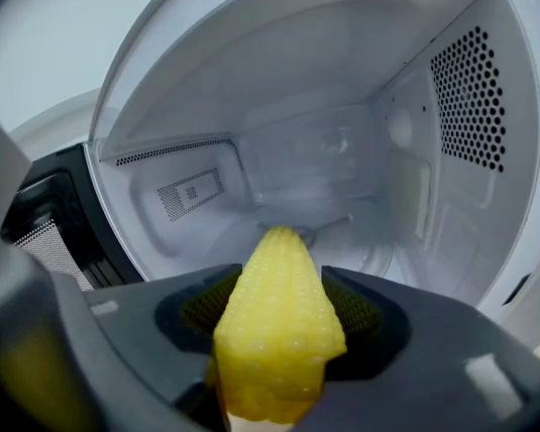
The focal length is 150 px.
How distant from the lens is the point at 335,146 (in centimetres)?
25.8

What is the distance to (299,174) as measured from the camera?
1.040 feet

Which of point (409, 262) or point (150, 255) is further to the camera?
point (150, 255)

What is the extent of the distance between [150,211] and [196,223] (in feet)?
0.289

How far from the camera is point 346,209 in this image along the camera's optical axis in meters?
0.242

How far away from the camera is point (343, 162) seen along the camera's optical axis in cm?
26.4

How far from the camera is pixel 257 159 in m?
0.337

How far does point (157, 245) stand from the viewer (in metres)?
0.181

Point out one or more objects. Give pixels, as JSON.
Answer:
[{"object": "corn", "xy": [277, 314]}]

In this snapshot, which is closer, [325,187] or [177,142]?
[177,142]

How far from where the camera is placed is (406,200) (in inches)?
4.63

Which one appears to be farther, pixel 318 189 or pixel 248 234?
pixel 318 189

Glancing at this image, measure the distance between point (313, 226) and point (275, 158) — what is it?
179mm

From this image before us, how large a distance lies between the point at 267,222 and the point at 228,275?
0.201 metres

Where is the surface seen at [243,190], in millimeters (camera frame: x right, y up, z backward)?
(-65, 62, -367)

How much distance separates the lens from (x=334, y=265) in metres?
0.154

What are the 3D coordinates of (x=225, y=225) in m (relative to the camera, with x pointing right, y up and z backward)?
(-0.090, -0.020, -0.306)
